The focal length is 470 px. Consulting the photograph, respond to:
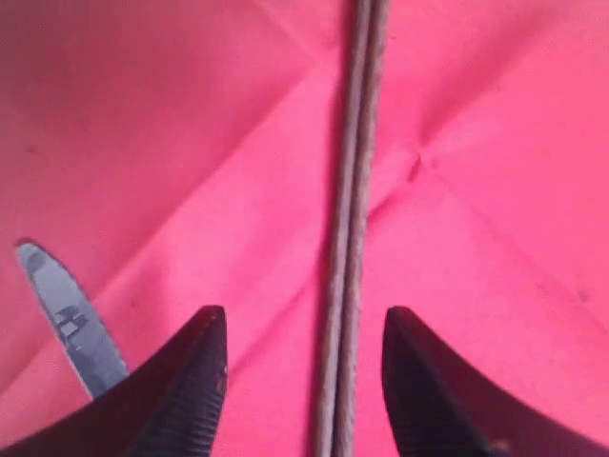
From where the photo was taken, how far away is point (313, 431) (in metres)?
0.184

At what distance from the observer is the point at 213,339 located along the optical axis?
3.98 inches

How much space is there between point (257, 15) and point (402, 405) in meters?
0.128

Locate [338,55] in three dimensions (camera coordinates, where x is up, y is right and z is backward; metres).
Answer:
(0.060, 0.012, -0.160)

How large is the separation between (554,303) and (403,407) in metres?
0.102

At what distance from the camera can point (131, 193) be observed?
0.168 metres

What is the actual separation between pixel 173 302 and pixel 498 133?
13.1 centimetres

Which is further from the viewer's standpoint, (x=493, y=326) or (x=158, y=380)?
(x=493, y=326)

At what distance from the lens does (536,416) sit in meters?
0.073

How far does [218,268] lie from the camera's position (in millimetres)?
172

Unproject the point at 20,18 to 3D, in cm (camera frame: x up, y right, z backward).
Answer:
(7.2, -9.7, -15.8)

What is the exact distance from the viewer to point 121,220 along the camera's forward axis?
0.169m

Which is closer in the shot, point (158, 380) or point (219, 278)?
point (158, 380)

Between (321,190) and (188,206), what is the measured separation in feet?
0.158

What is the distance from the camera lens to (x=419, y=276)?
0.173 meters

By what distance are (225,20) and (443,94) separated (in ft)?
0.259

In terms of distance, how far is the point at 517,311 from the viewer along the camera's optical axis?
17.5cm

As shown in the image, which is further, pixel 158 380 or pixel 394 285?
pixel 394 285

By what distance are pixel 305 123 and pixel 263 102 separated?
1.6 cm

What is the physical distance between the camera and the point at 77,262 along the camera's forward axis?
17.2 centimetres

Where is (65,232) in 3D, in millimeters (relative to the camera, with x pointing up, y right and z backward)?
(-1, -86, -170)
